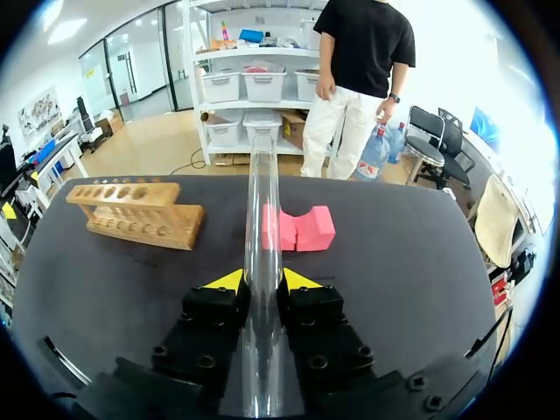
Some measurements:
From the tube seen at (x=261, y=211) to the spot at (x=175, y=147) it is 221.0 centimeters.
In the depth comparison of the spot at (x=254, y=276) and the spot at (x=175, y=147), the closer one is the spot at (x=254, y=276).
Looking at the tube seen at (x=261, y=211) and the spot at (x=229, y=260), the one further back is the spot at (x=229, y=260).
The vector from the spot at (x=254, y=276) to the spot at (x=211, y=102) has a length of 145.2 centimeters.
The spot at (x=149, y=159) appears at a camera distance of 178.1 centimeters.
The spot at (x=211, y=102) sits 122.0 centimeters from the camera.
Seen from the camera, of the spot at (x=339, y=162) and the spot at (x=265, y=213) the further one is the spot at (x=339, y=162).
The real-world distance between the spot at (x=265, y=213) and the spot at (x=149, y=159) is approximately 222.1 centimeters.
